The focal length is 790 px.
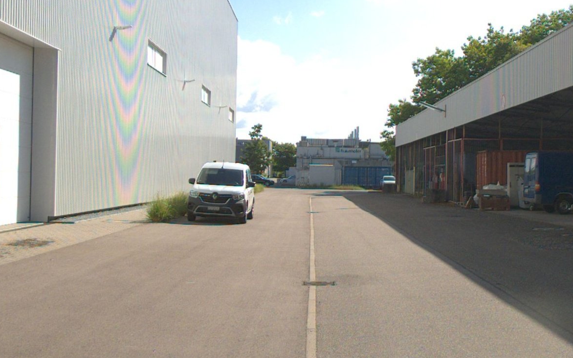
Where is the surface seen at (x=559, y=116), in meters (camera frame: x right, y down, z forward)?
(16.58, -3.61, 47.28)

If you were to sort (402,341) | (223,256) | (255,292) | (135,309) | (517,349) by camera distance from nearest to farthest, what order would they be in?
1. (517,349)
2. (402,341)
3. (135,309)
4. (255,292)
5. (223,256)

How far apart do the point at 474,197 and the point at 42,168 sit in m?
21.2

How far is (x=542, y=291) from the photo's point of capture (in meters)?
10.2

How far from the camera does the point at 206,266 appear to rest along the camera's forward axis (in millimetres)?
13317

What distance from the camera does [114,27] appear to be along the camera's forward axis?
26.9 m

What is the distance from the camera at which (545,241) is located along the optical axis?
57.6ft

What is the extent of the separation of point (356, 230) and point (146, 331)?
595 inches

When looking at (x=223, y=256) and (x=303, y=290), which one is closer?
(x=303, y=290)

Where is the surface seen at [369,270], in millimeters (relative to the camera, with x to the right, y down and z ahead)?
(1386, 1467, 13189)

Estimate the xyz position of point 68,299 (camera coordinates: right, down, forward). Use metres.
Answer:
(-2.57, 1.36, 9.45)

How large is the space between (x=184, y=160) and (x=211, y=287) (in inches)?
1249

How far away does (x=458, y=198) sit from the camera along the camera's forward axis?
140 feet

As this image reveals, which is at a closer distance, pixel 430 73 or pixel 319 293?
pixel 319 293

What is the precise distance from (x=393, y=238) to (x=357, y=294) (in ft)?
29.1

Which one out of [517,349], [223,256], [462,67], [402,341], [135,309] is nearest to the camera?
[517,349]

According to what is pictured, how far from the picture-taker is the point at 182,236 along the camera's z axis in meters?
19.0

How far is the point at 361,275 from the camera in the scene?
41.3 ft

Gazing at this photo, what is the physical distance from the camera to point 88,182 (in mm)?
24276

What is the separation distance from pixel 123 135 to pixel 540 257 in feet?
59.5

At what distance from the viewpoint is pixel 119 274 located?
12.0m

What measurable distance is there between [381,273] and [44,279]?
516 cm

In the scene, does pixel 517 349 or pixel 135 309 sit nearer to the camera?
pixel 517 349
